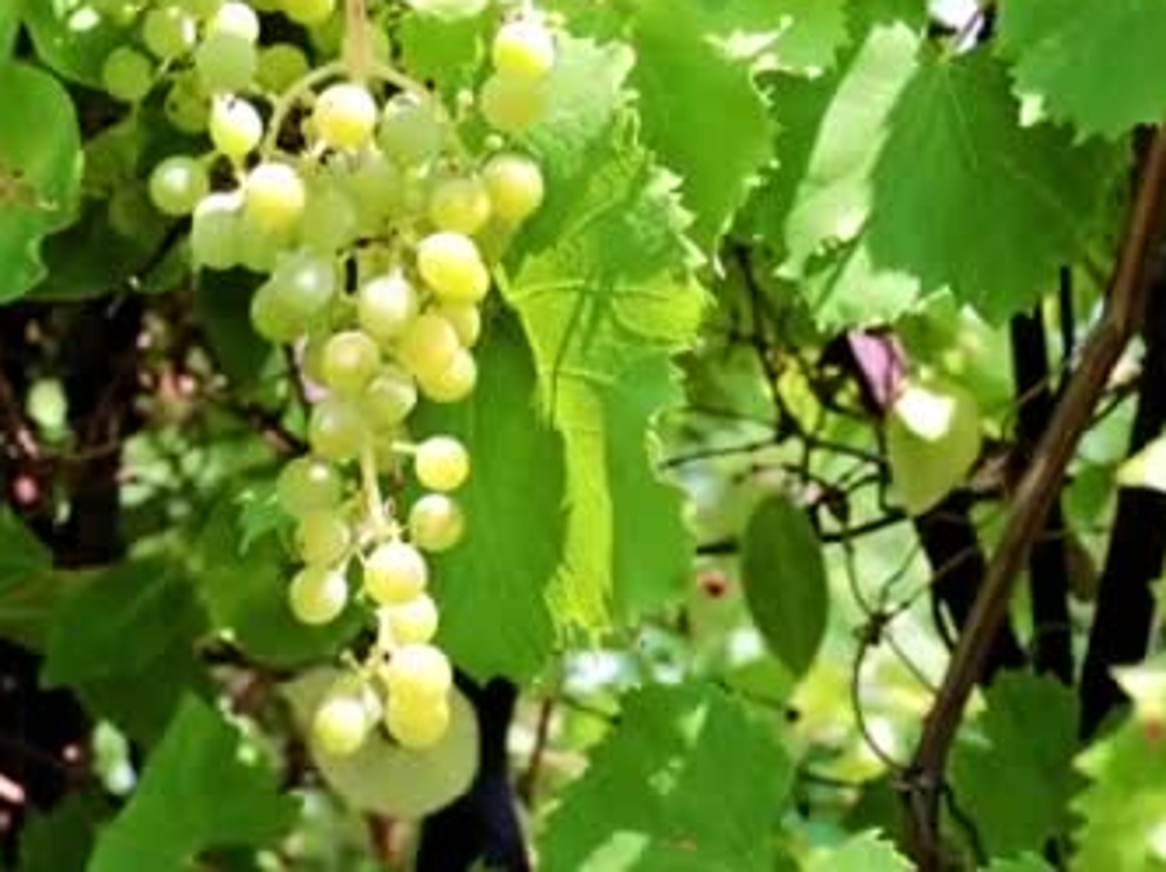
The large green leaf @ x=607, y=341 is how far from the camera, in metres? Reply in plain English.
The estimated depth of the large green leaf @ x=607, y=341 from the camera is 1.015 metres.

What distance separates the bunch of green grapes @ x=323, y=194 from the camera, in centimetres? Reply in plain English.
The bunch of green grapes @ x=323, y=194 is at a depth of 98.7 centimetres.

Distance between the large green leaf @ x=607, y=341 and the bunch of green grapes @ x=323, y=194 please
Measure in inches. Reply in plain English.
A string stretched from the large green leaf @ x=607, y=341 to the bunch of green grapes @ x=323, y=194 would measure 2.8 inches.

